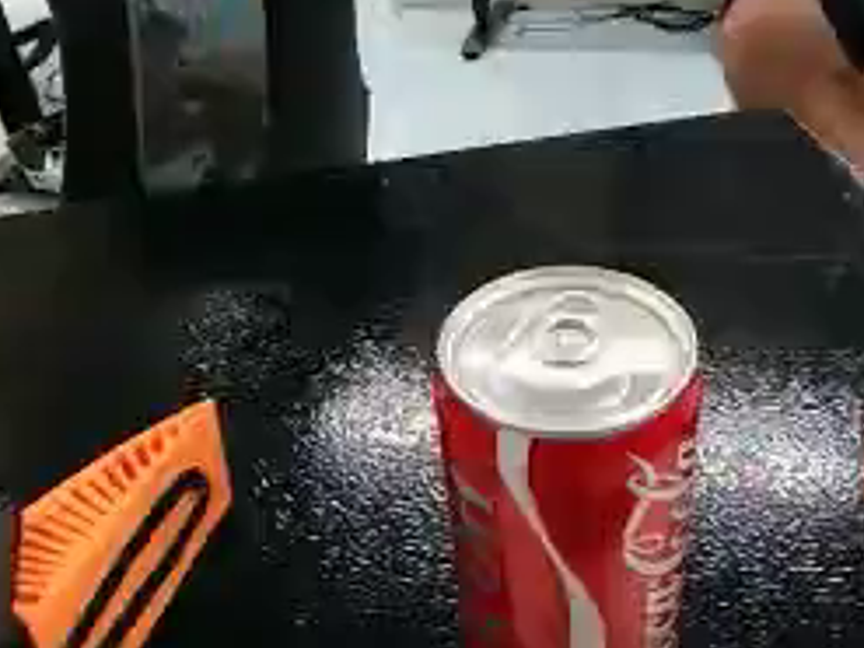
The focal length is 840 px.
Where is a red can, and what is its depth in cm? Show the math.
Location: (564, 362)
Edges: (449, 499), (690, 499)
Size in the image = 690 - 449 = 241 px
Physical size: about 5.0 cm
Distance from the camera = focal length * physical size / size in the image = 840 * 5.0 / 241 = 17.4 cm
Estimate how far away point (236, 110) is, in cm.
63.3
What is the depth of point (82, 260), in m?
0.394
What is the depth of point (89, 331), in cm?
34.9
